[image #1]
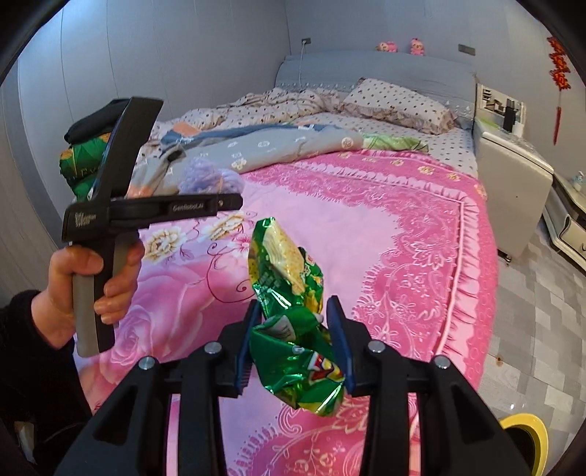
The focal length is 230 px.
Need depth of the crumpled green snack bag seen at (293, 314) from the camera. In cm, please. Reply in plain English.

Estimated at 9.2 centimeters.

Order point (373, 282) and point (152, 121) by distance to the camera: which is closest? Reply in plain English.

The closer one is point (152, 121).

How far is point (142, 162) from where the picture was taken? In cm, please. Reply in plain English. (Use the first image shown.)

About 78.7 centimeters.

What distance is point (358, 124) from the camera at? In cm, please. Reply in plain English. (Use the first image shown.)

It's 116.8 centimeters away.

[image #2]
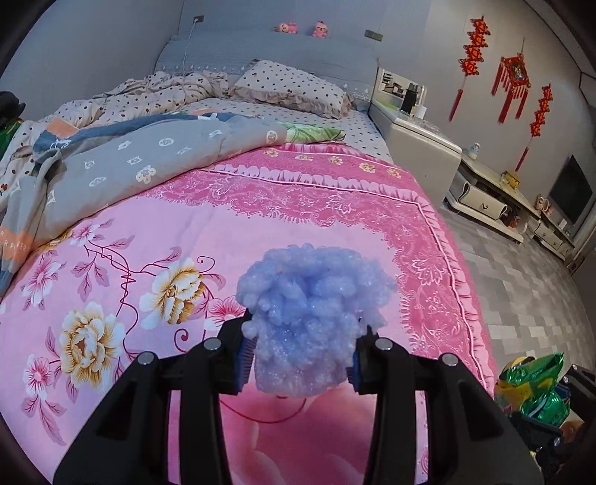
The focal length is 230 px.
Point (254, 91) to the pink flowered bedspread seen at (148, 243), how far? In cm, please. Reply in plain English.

Around 133.2 centimeters, point to point.

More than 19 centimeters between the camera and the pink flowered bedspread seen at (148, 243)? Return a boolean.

True

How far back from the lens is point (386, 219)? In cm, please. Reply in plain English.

The camera is 42.5 centimeters from point (386, 219).

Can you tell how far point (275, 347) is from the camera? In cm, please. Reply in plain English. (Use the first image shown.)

Depth: 8.4 centimeters.

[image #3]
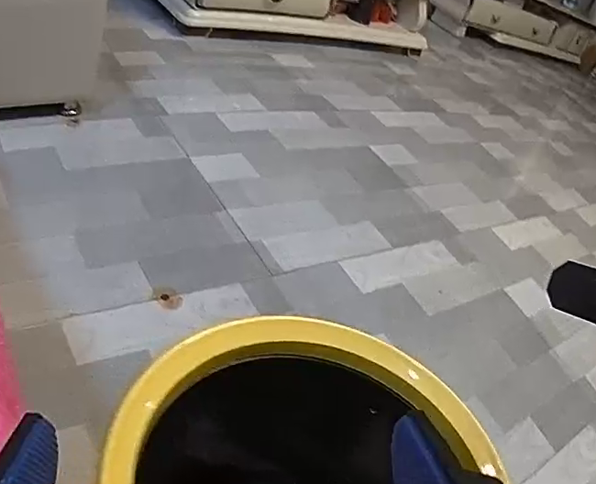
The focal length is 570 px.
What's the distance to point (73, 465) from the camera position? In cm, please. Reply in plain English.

69.0 centimeters from the camera.

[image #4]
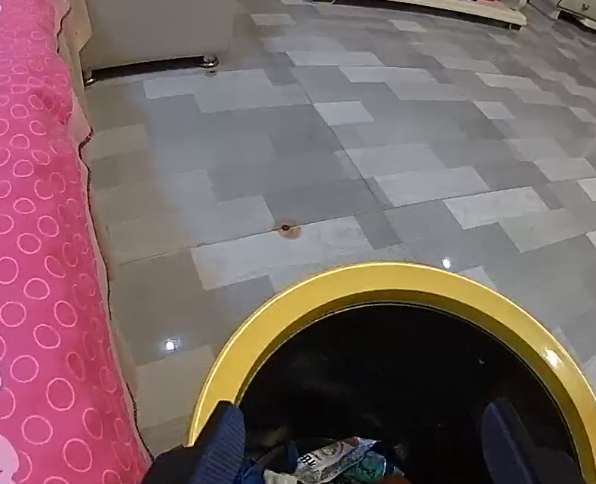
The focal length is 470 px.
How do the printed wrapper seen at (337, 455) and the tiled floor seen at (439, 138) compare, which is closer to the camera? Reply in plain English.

The printed wrapper, I think.

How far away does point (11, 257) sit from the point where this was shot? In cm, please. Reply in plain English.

21.1 centimeters.

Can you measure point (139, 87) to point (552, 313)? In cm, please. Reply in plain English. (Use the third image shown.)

About 129.4 centimeters.

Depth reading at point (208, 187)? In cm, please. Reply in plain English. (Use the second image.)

Around 42.1 centimeters.

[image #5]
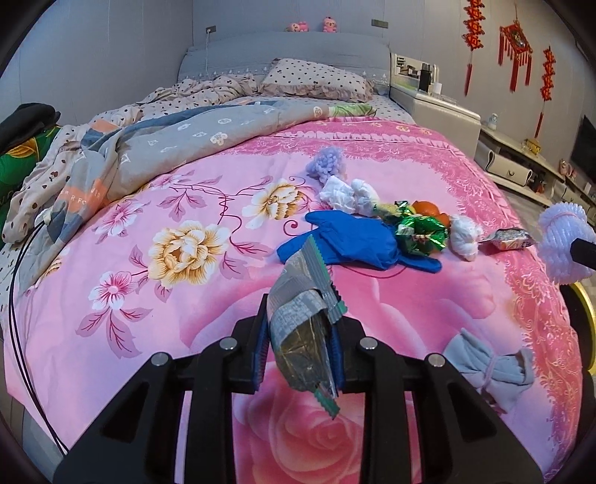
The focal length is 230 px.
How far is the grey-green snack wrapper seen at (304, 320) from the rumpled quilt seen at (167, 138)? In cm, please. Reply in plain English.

Somewhere around 65.7 centimeters.

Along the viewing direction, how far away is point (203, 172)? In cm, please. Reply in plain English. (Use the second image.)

Depth: 46.2 centimeters.

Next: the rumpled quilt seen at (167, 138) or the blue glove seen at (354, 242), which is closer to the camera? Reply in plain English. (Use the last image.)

The blue glove, by the look of it.

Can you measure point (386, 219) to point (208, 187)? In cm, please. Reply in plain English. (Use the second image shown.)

About 35.5 centimeters, straight-line.

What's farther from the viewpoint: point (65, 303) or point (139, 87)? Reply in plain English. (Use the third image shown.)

Farther: point (139, 87)

